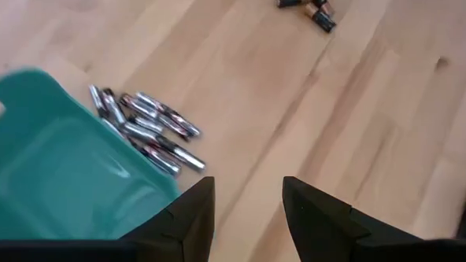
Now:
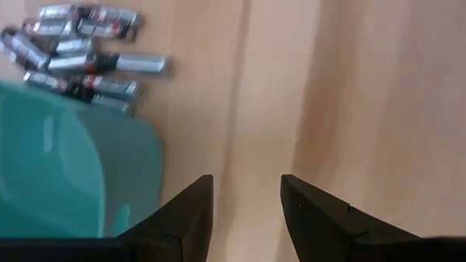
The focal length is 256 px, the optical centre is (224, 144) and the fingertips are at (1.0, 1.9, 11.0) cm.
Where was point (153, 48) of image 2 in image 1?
[198, 153]
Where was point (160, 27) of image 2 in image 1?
[207, 144]
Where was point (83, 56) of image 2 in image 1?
[153, 134]
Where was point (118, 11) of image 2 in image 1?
[189, 124]
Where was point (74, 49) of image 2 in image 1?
[148, 127]
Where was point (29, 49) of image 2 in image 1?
[115, 108]
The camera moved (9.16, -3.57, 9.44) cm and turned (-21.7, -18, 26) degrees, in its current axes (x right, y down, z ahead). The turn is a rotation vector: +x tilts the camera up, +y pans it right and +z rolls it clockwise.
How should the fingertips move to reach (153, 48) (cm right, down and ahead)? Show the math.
Same point in image 1: (198, 153)
Lens distortion: small
With the camera's turn undone = (198, 153) rotated by (21.7, 18, -26) degrees = (262, 47)
Disparity in x = 262 - 153 = 109 px
Pixels from centre = 262 - 224 = 38 px
Depth = (focal length · move right - pixels from centre · move ahead) / disparity = (256 · 9.16 - 38 · 9.44) / 109 = (2344.96 - 358.72) / 109 = 1986.24 / 109 = 18.2 cm
Right of the camera = (x - centre x) · depth / focal length = (153 - 224) · 18.2 / 256 = -5.0 cm
Down from the camera = (y - centre y) · depth / focal length = (48 - 144) · 18.2 / 256 = -6.8 cm
From the fingertips = (right, down, depth) - fingertips = (-5.0, -6.8, 18.2) - (1.0, 1.9, 11.0) = (-6.0, -8.7, 7.2) cm
Between the fingers? no
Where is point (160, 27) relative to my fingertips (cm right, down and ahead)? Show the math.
Same point in image 1: (207, 144)
Lens distortion: small
With the camera's turn undone = (207, 144) rotated by (21.7, 18, -26) degrees = (267, 32)
Disparity in x = 267 - 160 = 107 px
Pixels from centre = 267 - 224 = 43 px
Depth = (focal length · move right - pixels from centre · move ahead) / disparity = (256 · 9.16 - 43 · 9.44) / 107 = (2344.96 - 405.92) / 107 = 1939.04 / 107 = 18.1 cm
Right of the camera = (x - centre x) · depth / focal length = (160 - 224) · 18.1 / 256 = -4.5 cm
Down from the camera = (y - centre y) · depth / focal length = (27 - 144) · 18.1 / 256 = -8.3 cm
From the fingertips = (right, down, depth) - fingertips = (-4.5, -8.3, 18.1) - (1.0, 1.9, 11.0) = (-5.5, -10.2, 7.1) cm
Between the fingers? no
